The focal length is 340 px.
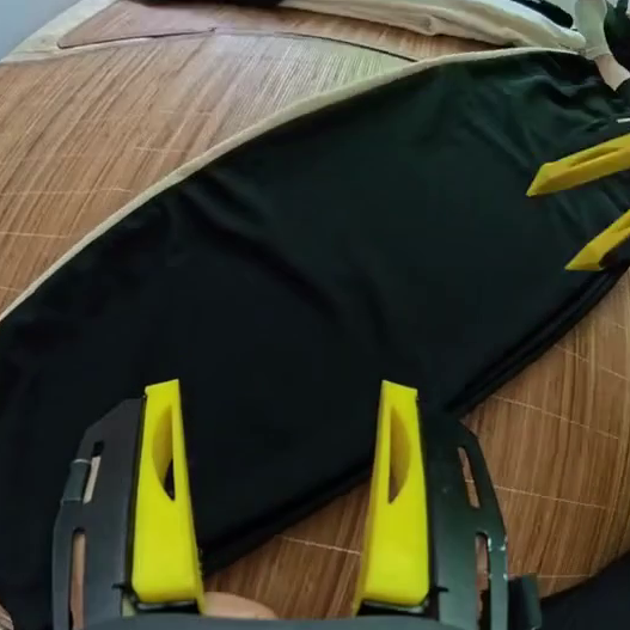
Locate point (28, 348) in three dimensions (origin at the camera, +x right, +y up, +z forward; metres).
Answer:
(-0.290, -0.019, 0.265)

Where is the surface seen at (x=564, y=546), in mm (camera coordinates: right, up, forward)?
(284, -228, 250)

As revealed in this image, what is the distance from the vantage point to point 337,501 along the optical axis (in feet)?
0.83

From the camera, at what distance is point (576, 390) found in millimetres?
312

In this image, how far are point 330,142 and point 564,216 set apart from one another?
1.053 ft

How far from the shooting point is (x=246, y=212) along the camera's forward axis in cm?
33.1

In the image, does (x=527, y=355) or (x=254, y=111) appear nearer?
(x=527, y=355)

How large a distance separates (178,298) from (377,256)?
190 millimetres

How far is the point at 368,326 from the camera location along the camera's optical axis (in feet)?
0.99

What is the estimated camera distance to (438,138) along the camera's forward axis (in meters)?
0.40

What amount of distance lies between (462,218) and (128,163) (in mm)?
398

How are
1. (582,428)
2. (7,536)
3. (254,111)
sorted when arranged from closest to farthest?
(7,536), (582,428), (254,111)

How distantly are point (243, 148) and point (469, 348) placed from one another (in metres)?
0.31

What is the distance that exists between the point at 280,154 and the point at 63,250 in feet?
0.88

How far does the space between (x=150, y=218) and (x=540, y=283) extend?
16.72 inches

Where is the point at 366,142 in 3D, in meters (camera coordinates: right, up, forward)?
(0.062, 0.204, 0.379)

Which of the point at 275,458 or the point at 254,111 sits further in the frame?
the point at 254,111

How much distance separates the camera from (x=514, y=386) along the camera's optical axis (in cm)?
30.3

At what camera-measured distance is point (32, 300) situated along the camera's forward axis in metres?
0.28

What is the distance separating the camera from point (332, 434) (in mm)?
266

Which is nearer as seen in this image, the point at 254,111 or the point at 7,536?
the point at 7,536

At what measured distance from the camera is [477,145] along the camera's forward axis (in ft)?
1.34

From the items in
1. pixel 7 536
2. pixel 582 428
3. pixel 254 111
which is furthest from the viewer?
pixel 254 111
